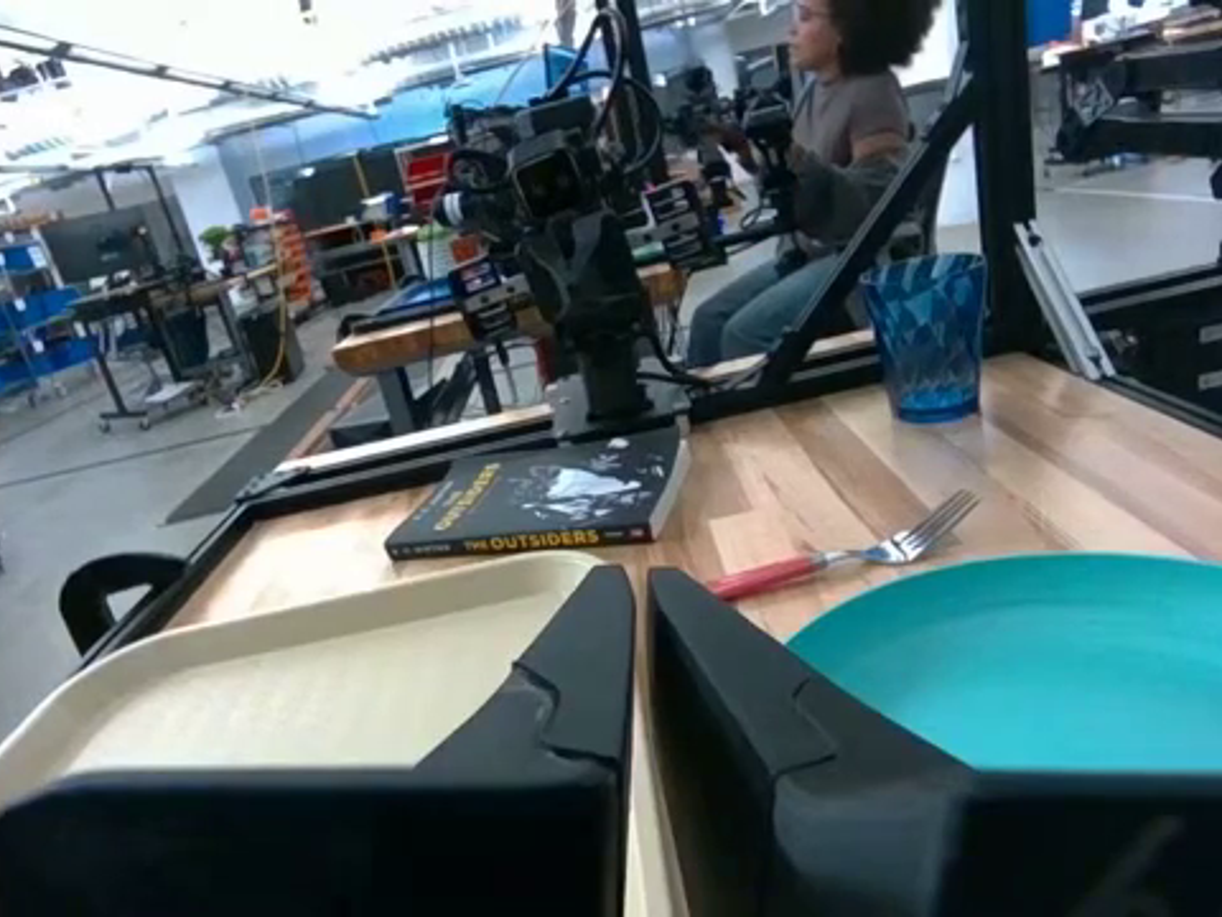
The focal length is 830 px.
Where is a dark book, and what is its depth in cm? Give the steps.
Position in the image: (584, 495)
Endpoints: (402, 523), (681, 481)
Apparent size = √((681 - 402)² + (523 - 481)²) = 282 px
Physical size ≈ 22.1 cm
Distance = focal length · physical size / apparent size = 830 · 22.1 / 282 = 65.0 cm
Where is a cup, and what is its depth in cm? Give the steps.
Position in the image: (922, 291)
Endpoints: (924, 258), (924, 421)
Apparent size = 421 - 258 = 163 px
Physical size ≈ 12.5 cm
Distance = focal length · physical size / apparent size = 830 · 12.5 / 163 = 63.7 cm
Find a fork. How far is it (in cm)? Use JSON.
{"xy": [912, 543], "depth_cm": 47.1}
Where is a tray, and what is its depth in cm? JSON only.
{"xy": [334, 683], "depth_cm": 48.2}
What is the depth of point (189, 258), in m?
5.192
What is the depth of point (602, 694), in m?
0.070
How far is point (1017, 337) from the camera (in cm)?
72.2
